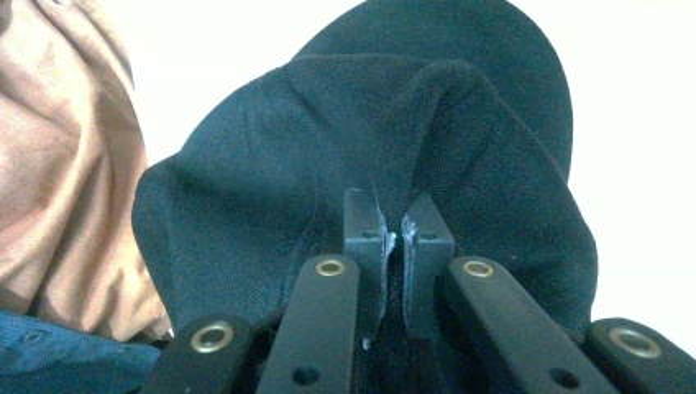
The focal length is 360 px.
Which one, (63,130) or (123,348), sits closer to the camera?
(63,130)

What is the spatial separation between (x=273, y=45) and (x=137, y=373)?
363 millimetres

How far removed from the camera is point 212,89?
29.1 centimetres

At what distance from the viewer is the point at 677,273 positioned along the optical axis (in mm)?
291

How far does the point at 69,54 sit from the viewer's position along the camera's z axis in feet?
0.98

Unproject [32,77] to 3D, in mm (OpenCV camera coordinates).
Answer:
(-260, -98, 292)

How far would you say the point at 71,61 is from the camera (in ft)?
0.98

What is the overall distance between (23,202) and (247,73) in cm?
20.3

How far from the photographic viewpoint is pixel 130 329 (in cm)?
33.9

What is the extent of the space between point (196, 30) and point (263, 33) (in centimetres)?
5.5

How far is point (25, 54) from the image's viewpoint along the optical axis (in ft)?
0.96

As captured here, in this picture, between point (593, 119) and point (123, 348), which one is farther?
point (123, 348)

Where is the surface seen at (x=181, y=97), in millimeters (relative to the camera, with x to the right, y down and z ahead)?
(-136, -81, 290)

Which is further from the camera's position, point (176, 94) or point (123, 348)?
point (123, 348)

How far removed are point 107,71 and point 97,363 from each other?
27.3 centimetres

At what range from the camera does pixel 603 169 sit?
0.29 metres

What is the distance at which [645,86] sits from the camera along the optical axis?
0.29 metres
